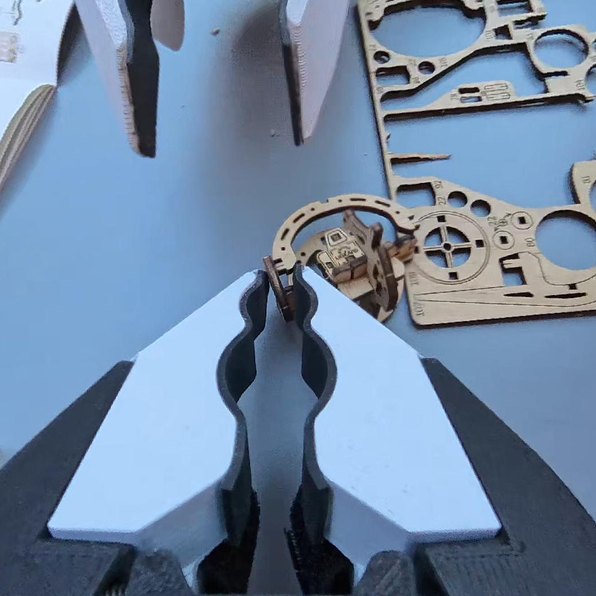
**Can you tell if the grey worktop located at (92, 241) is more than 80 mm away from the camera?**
yes

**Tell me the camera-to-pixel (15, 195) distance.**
192 mm

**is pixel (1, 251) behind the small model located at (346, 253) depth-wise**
yes

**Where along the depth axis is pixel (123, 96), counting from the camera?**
117 mm

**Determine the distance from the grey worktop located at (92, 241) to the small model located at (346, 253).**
102 mm

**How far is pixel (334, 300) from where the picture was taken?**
116 mm

